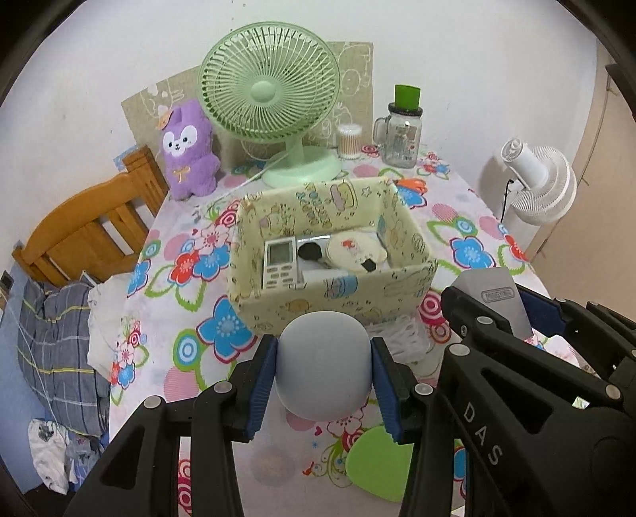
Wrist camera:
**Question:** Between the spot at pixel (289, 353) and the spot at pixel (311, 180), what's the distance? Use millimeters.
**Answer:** 408 millimeters

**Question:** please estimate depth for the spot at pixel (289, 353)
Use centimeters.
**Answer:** 11.0 centimeters

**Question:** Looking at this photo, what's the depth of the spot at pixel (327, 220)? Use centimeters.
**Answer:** 32.9 centimeters

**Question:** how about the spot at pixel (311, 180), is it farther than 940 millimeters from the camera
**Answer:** no

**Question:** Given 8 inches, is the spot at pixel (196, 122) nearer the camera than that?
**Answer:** no

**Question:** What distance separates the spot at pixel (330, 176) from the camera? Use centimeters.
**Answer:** 45.9 centimeters

